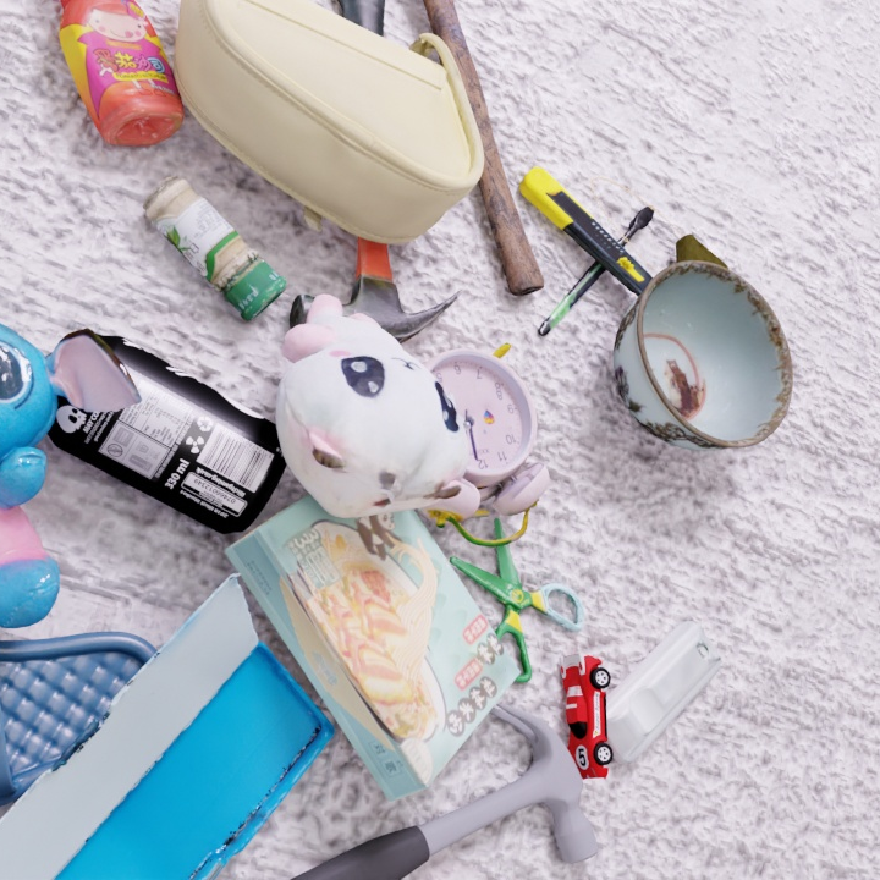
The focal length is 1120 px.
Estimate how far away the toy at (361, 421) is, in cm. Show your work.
Edge pixels: (333, 295), (334, 516)
True span ≈ 14.5 cm
Span in the image = √((334 − 333)² + (516 − 295)²) = 221 px
Distance from the camera = focal length × true span ÷ span in the image = 1120 × 14.5 ÷ 221 = 73.5 cm
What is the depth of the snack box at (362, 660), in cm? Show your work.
Edge pixels: (292, 503), (456, 753)
True span ≈ 20.1 cm
Span in the image = √((456 − 292)² + (753 − 503)²) = 299 px
Distance from the camera = focal length × true span ÷ span in the image = 1120 × 20.1 ÷ 299 = 75.3 cm
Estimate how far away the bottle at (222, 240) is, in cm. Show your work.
Edge pixels: (157, 188), (270, 305)
True span ≈ 11.5 cm
Span in the image = √((270 − 157)² + (305 − 188)²) = 163 px
Distance from the camera = focal length × true span ÷ span in the image = 1120 × 11.5 ÷ 163 = 79.0 cm
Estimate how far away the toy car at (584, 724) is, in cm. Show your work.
Edge pixels: (584, 655), (593, 778)
True span ≈ 9.1 cm
Span in the image = √((593 − 584)² + (778 − 655)²) = 123 px
Distance from the camera = focal length × true span ÷ span in the image = 1120 × 9.1 ÷ 123 = 82.9 cm
